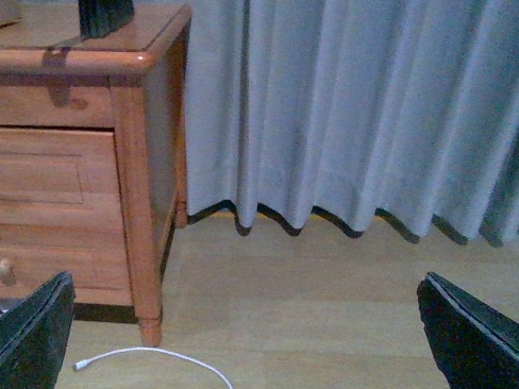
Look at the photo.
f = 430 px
**If the gripper moves 0.2 metres in the direction it points, is it still short of the nightstand at <134, 146>, or not?
(1) No
(2) Yes**
(2) Yes

**Should the jaws be shifted right to match up with the nightstand at <134, 146>?
(1) No
(2) Yes**
(1) No

